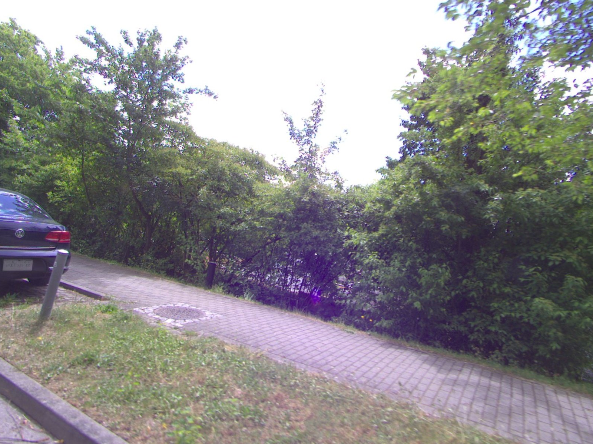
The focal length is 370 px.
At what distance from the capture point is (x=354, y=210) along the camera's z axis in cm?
907

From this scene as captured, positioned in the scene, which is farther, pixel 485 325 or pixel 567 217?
pixel 485 325

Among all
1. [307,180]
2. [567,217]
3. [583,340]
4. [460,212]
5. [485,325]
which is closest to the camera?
[583,340]

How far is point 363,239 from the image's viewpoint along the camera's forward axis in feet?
21.9

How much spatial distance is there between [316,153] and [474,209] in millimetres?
4726

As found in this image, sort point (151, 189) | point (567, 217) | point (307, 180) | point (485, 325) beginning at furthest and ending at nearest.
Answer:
point (151, 189) > point (307, 180) > point (485, 325) > point (567, 217)

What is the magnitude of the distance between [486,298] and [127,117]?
10543 millimetres

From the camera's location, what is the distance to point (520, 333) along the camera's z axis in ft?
20.2

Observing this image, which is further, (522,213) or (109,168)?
(109,168)

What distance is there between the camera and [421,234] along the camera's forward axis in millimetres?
6652

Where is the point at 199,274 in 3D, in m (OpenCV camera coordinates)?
(-2.58, 1.35, 9.75)

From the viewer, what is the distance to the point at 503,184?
6983 mm

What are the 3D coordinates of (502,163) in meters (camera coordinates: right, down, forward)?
(3.58, -0.97, 6.30)

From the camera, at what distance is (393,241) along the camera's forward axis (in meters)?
6.23

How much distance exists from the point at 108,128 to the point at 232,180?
12.1 ft

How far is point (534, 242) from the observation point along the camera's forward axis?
5861 mm

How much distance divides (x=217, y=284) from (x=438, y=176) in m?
6.38

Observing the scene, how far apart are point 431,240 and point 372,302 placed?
1.60 metres

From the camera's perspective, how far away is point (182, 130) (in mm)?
10186

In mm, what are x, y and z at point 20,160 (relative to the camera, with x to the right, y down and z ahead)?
(-10582, -2249, 14336)

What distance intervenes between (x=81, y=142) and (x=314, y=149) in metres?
6.32

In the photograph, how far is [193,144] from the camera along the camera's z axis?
33.1 ft

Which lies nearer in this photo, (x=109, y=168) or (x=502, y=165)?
(x=502, y=165)
